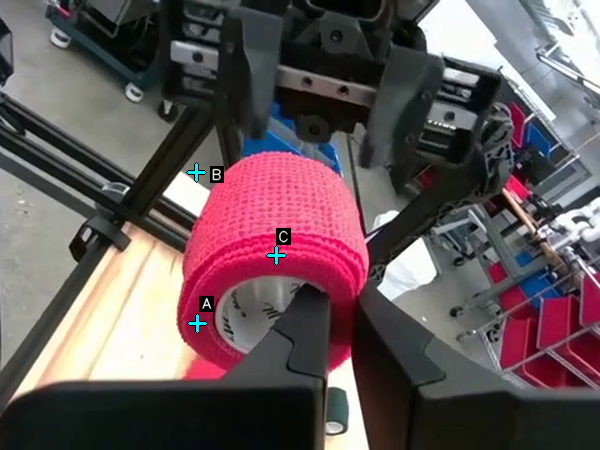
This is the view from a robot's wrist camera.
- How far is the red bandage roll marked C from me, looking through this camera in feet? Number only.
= 0.3
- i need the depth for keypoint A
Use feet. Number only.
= 0.3
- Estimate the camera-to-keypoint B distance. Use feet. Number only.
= 7.4
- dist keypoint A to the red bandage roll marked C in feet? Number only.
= 0.1
